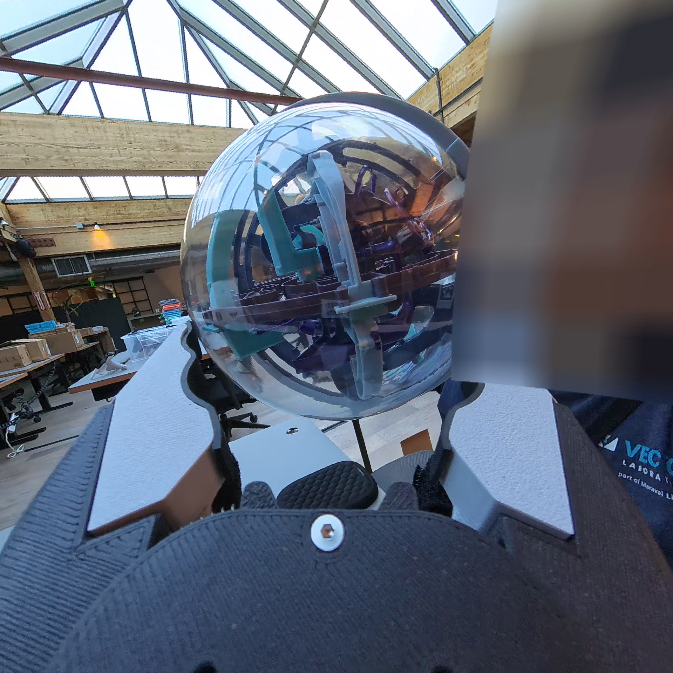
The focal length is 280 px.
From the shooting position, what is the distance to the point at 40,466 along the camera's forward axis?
2523mm

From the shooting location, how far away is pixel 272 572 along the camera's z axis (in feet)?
0.149

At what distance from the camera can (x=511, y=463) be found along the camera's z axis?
65 millimetres

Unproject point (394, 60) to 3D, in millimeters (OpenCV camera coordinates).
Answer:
(985, -4686, 4794)

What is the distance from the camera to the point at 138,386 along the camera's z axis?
0.088 meters

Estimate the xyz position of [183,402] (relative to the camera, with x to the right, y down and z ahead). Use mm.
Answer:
(-45, 19, 82)

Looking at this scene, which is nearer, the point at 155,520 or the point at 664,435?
the point at 155,520

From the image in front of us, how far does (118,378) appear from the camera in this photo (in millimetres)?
1503

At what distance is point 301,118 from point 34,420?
550.5 cm

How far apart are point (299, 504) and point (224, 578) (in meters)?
0.524

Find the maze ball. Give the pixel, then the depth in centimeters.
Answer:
[324, 255], 10.4 centimeters

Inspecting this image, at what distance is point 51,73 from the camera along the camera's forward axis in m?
3.128

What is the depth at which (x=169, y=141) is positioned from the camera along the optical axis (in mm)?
3687

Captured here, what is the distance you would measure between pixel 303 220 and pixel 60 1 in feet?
23.645

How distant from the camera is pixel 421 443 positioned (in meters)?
1.356

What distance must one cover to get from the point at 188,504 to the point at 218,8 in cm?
741.7

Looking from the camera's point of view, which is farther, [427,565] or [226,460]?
[226,460]

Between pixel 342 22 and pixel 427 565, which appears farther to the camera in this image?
pixel 342 22
